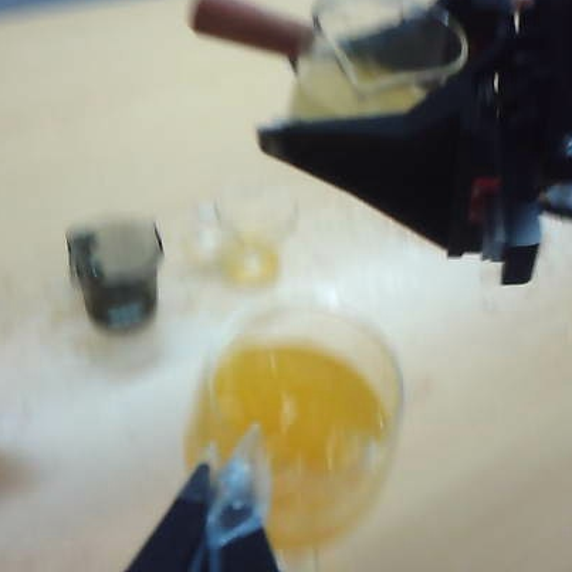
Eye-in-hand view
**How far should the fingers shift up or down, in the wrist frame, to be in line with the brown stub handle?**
3.1 cm up.

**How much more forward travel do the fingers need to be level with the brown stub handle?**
19.6 cm.

